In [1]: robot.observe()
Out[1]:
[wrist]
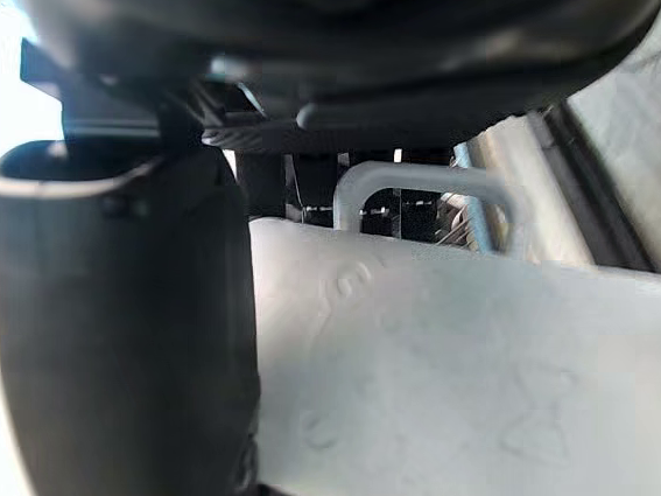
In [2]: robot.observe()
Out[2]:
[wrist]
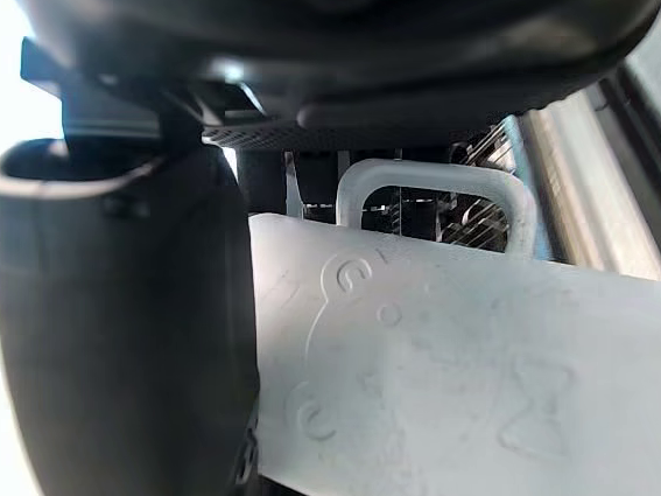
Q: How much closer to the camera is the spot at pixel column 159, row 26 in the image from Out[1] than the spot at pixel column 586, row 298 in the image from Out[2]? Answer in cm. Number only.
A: 3.3
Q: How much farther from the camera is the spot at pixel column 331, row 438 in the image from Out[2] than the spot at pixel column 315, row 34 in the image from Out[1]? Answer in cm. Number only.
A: 2.5
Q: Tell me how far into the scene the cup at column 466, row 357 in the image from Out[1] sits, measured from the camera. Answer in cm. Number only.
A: 7.3
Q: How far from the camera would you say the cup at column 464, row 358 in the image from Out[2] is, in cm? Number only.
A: 7.3
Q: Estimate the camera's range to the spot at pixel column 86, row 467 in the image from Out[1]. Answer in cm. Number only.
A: 5.0
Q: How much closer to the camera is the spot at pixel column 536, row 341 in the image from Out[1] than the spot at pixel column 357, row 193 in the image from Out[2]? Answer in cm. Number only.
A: 3.8
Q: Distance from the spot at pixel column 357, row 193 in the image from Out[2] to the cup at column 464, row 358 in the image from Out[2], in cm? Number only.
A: 6.0
